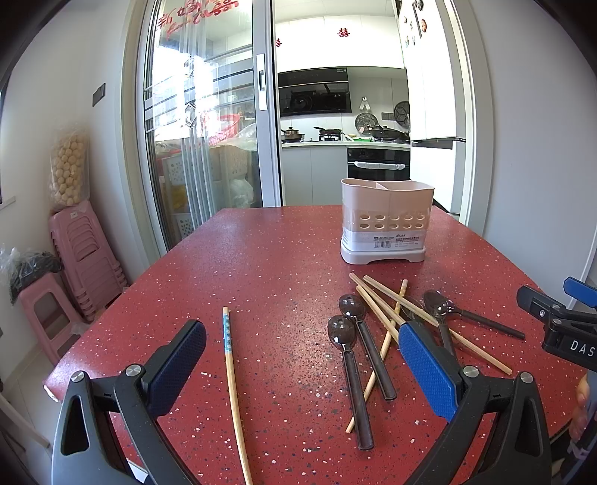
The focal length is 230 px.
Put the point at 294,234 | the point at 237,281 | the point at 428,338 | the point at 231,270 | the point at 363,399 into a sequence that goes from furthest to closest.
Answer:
the point at 294,234 > the point at 231,270 > the point at 237,281 > the point at 363,399 > the point at 428,338

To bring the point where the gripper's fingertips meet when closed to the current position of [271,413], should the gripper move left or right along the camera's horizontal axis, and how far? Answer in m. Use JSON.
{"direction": "left", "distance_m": 0.026}

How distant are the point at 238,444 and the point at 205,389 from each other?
0.07 metres

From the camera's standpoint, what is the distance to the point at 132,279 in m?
1.20

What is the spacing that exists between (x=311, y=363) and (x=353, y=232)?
0.23 m

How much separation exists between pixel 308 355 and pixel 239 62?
3.000ft

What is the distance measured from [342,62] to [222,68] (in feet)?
5.64

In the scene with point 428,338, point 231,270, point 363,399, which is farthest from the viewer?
point 231,270

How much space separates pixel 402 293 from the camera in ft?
0.97

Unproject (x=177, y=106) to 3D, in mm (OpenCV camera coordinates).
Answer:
(-530, -634, 726)

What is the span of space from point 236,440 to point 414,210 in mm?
388

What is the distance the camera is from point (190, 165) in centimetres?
84.5

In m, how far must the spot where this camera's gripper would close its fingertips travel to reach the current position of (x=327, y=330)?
0.14

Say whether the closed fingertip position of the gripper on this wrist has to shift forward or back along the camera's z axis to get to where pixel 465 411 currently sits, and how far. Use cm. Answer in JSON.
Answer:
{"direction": "back", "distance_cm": 8.7}

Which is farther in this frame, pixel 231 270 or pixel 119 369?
pixel 231 270

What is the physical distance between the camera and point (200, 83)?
2.163 ft

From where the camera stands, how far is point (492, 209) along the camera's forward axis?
1.774 ft

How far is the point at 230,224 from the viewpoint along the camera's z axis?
0.64 metres

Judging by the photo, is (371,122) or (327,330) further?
(371,122)

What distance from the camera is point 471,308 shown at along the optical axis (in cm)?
25.6

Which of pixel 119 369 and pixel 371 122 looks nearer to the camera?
pixel 119 369

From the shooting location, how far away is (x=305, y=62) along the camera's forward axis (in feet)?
5.65

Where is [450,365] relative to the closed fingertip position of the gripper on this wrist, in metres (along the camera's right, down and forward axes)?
(0.057, 0.008, -0.063)

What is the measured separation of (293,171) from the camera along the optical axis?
2218mm

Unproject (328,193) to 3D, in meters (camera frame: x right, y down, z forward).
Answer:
(0.273, -0.616, 2.229)

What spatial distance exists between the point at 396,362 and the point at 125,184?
1.28 m

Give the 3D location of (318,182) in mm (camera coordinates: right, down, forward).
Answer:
(176, -714, 2208)
